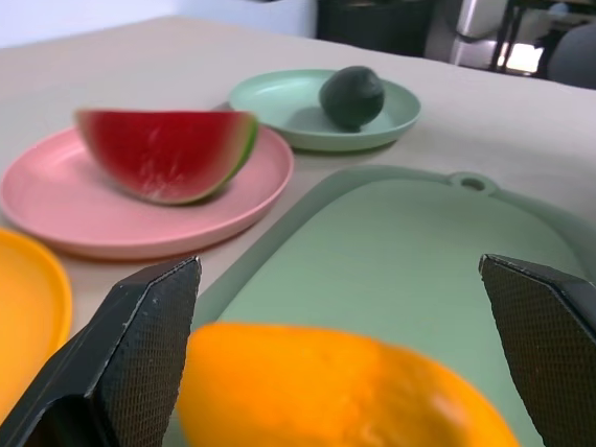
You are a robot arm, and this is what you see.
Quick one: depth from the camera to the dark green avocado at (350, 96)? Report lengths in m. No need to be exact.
0.38
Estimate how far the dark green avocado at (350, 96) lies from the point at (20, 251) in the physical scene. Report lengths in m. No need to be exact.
0.29
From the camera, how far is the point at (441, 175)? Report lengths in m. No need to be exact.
0.34
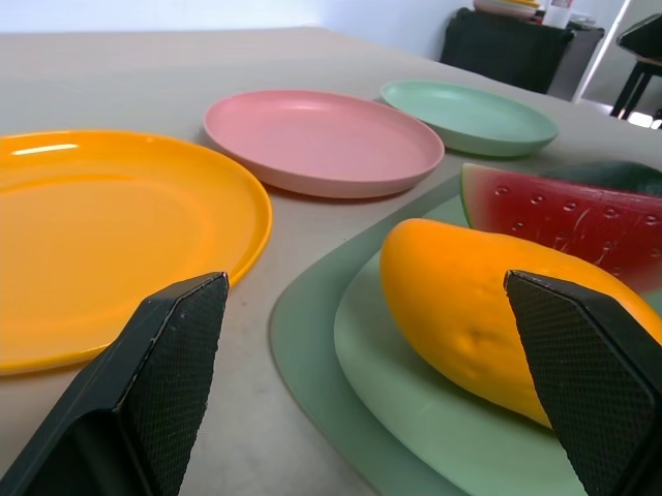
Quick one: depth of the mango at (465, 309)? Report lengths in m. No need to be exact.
0.13
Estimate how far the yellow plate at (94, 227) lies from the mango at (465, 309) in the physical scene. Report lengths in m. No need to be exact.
0.19
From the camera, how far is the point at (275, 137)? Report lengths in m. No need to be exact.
0.34
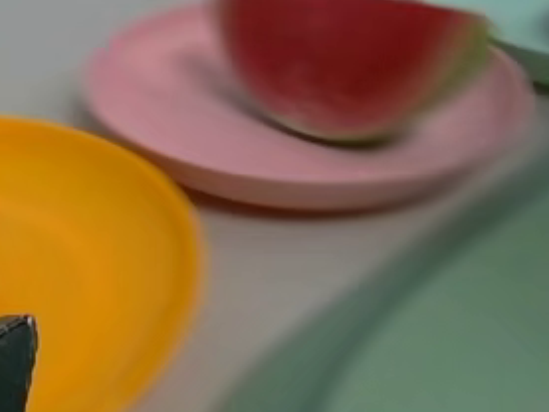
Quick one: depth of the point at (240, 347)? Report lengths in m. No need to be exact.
0.23
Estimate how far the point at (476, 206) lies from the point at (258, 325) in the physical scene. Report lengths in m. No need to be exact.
0.11
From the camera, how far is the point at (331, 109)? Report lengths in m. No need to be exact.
0.33
